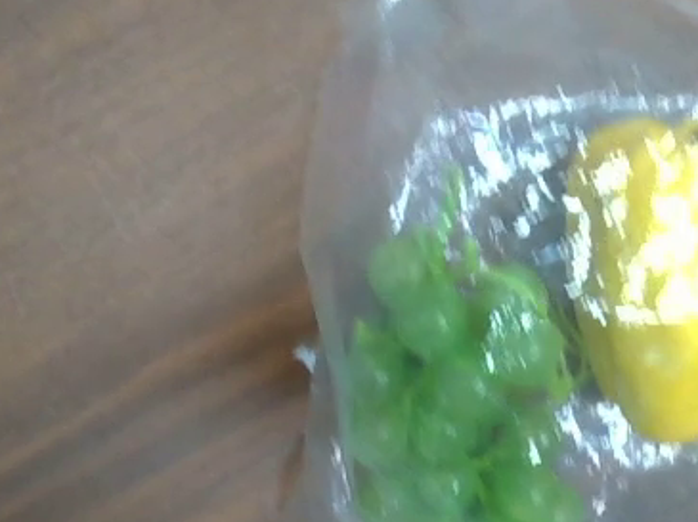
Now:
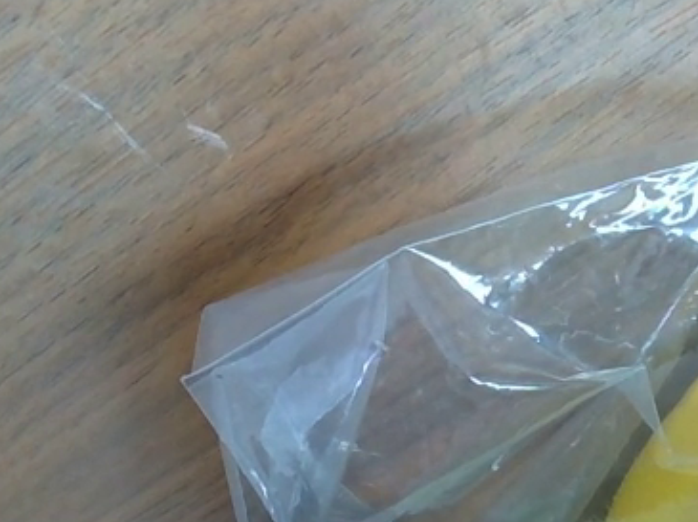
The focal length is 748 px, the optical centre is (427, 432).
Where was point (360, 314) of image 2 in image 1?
[458, 94]
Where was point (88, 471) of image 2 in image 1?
[282, 180]
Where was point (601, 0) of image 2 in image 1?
out of view
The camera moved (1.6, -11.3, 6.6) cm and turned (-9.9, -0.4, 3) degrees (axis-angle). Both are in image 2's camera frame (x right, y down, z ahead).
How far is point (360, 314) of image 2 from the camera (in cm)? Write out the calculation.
Match in image 1: (458, 94)
Lens distortion: small
Without the rotation = (458, 94) rotated by (9.9, 0.4, -3) degrees = (444, -78)
Parallax in y = -78 - 314 = -392 px
Pixels from centre = -78 - 432 = -510 px
Depth = (focal length * move down - pixels from centre * move ahead) / parallax = (748 * (-11.3) - (-510) * 6.6) / (-392) = (-8452.4 - (-3366)) / (-392) = -5086.4 / (-392) = 13.0 cm
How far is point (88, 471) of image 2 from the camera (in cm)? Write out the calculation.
Match in image 1: (282, 180)
Lens distortion: small
Without the rotation = (282, 180) rotated by (9.9, 0.4, -3) degrees = (259, 35)
Parallax in y = 35 - 471 = -436 px
Pixels from centre = 35 - 432 = -397 px
Depth = (focal length * move down - pixels from centre * move ahead) / parallax = (748 * (-11.3) - (-397) * 6.6) / (-436) = (-8452.4 - (-2620.2)) / (-436) = -5832.2 / (-436) = 13.4 cm
